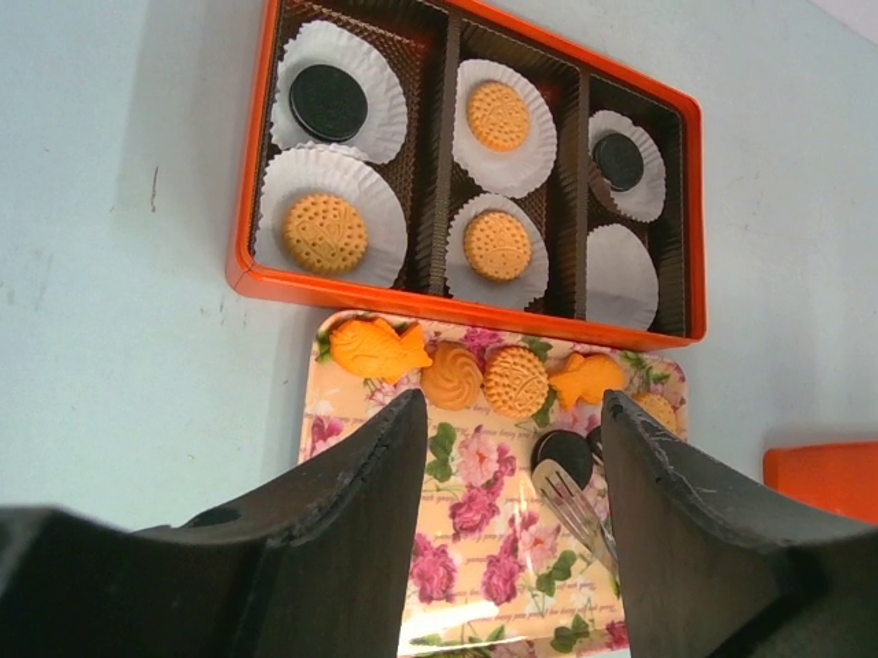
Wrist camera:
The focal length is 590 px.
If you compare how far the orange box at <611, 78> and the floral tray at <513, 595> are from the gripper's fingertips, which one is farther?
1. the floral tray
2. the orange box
2

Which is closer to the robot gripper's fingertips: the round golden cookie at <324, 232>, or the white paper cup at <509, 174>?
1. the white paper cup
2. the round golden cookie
2

